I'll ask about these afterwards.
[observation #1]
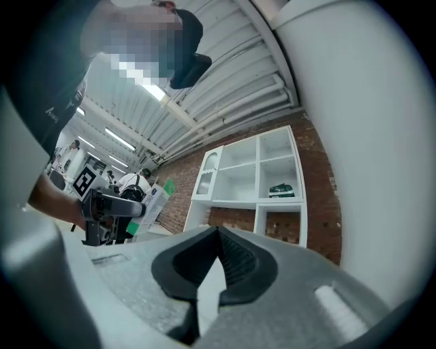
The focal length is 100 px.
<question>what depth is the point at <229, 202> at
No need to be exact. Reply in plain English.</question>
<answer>About 0.8 m.</answer>
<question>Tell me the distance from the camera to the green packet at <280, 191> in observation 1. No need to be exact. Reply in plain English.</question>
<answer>It's roughly 0.6 m from the lens.</answer>
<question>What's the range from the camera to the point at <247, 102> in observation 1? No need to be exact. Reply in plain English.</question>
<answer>Somewhere near 1.3 m.</answer>
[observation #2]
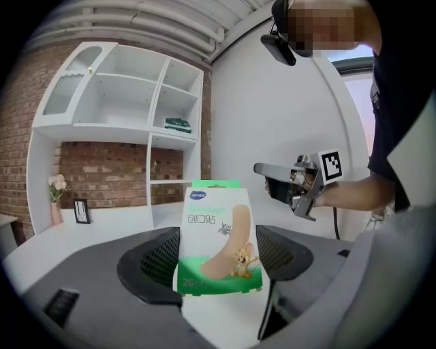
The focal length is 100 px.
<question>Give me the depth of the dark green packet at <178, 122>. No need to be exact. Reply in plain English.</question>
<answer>Its depth is about 0.6 m.</answer>
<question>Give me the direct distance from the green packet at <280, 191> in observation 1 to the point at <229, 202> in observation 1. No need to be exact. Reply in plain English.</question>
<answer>Just about 0.4 m.</answer>
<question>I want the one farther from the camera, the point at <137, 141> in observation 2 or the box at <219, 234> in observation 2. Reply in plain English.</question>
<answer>The more distant is the point at <137, 141> in observation 2.</answer>
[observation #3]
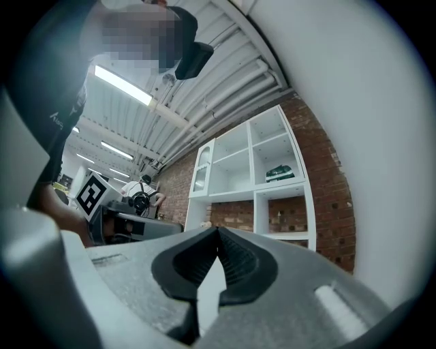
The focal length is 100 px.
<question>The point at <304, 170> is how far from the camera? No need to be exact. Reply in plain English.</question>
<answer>Around 0.4 m.</answer>
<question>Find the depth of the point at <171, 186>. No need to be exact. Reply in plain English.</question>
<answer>Around 2.6 m.</answer>
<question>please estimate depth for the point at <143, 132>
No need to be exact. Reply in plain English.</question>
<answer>2.5 m, roughly.</answer>
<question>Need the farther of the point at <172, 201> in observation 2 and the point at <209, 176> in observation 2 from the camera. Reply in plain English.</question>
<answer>The point at <209, 176> in observation 2 is further.</answer>
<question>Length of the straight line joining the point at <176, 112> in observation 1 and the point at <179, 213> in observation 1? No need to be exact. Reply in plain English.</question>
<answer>Estimated: 2.0 m.</answer>
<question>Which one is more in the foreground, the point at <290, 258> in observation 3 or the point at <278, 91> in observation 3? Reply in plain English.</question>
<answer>That's the point at <290, 258> in observation 3.</answer>
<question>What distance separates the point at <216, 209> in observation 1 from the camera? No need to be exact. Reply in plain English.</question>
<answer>Roughly 1.3 m.</answer>
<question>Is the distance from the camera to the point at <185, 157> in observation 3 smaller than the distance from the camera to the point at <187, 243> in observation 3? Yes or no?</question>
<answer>No</answer>
